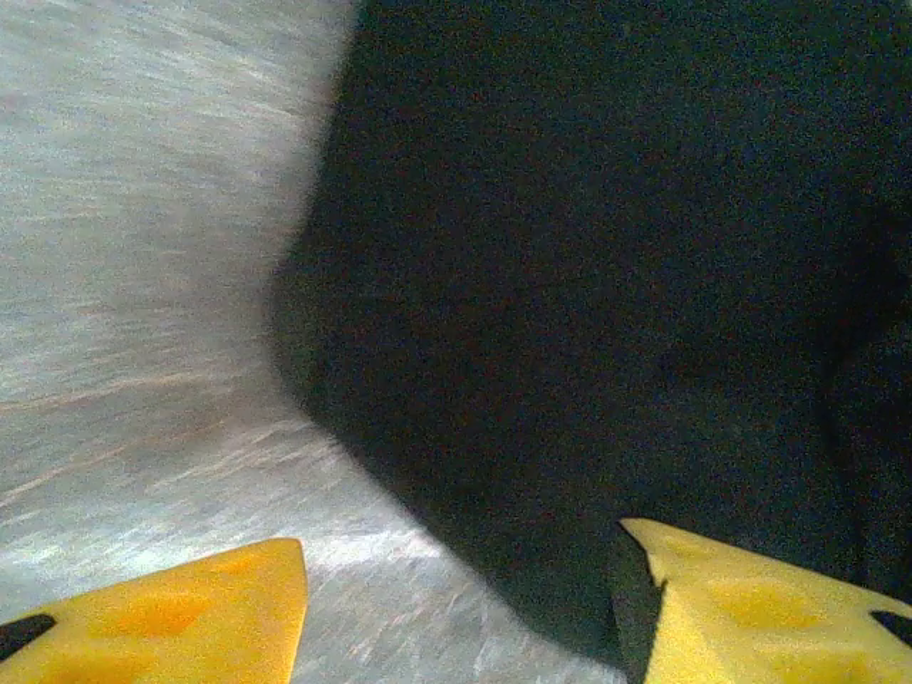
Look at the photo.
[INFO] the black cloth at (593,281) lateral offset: Right by 3 centimetres.
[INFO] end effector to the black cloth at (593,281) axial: 6 centimetres.
